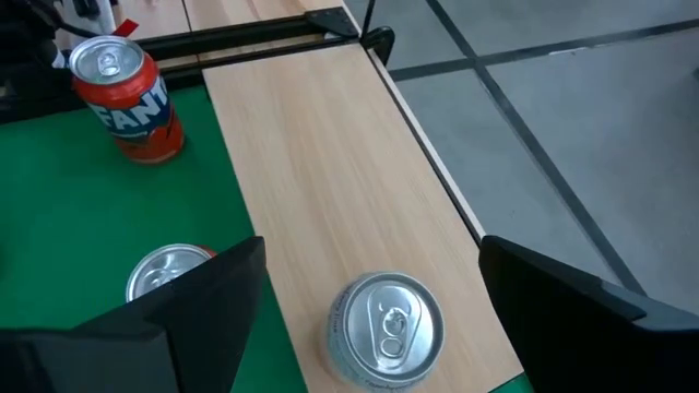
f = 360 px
The sideways correction needed to align the end effector with the silver-topped can at x=384, y=326 is 0.8 cm right.
The axial distance from the jaws to the silver-topped can at x=384, y=326 is 5.0 cm.
In my own camera frame, to point at the silver-topped can at x=384, y=326 I have to go down.
